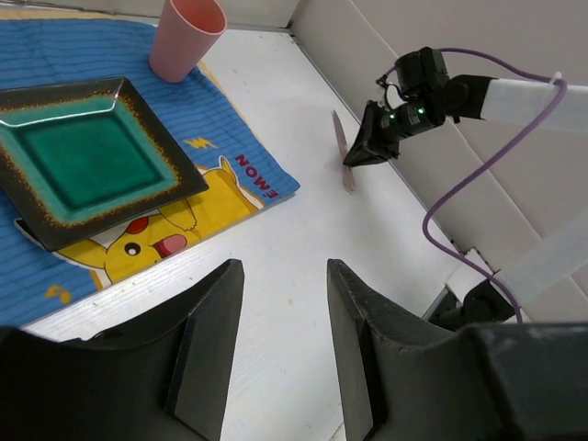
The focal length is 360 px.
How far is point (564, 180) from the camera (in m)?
0.683
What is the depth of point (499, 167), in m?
0.748
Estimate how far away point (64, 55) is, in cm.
47.0
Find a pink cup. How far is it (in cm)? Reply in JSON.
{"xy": [190, 27], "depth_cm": 47.8}
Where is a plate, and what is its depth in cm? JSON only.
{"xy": [93, 161], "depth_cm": 43.0}
